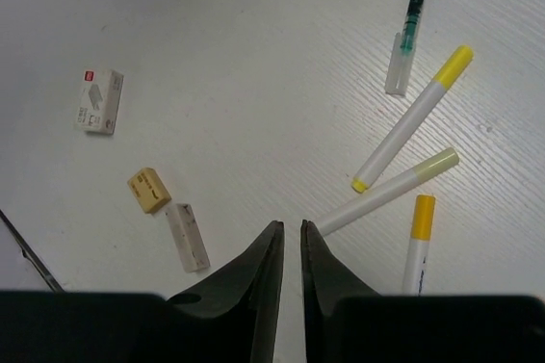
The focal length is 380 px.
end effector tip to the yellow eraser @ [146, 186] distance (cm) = 20.4
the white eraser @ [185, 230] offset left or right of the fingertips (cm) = left 8.9
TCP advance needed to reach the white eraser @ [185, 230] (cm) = 7.6
